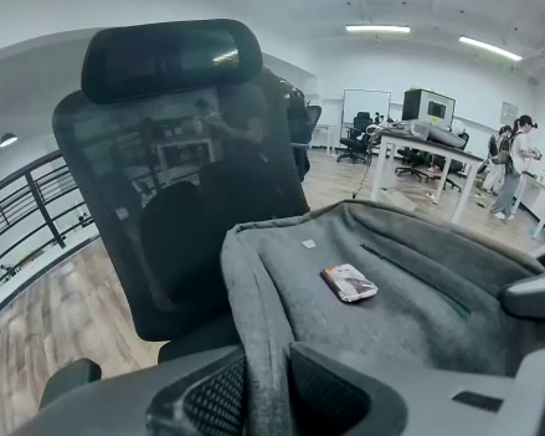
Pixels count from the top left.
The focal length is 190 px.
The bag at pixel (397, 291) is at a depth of 16.0 cm.
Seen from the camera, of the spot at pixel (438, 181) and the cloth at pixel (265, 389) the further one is the spot at pixel (438, 181).
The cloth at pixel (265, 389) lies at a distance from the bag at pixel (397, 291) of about 15.9 cm.
